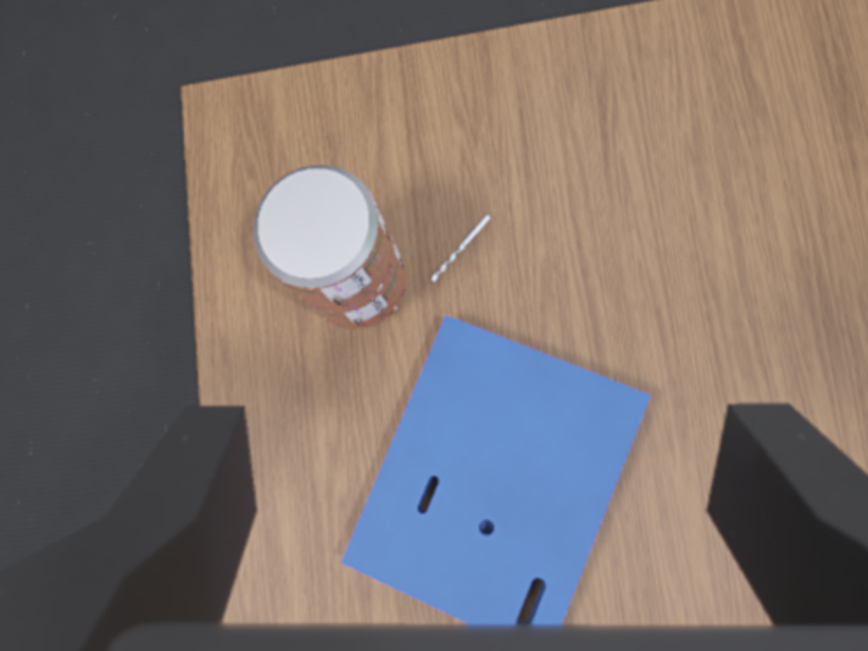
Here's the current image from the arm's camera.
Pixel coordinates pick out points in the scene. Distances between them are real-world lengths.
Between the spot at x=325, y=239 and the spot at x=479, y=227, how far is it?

14.7cm

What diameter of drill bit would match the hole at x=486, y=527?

0.9cm

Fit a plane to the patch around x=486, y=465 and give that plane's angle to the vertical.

90°

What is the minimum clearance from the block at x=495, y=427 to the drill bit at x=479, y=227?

2.8cm

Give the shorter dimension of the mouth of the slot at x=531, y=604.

0.9cm

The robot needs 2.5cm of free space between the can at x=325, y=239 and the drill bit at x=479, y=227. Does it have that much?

no

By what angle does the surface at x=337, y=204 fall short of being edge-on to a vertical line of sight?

90°

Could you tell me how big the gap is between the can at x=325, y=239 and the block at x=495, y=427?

3.4cm

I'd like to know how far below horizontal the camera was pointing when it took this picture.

78°

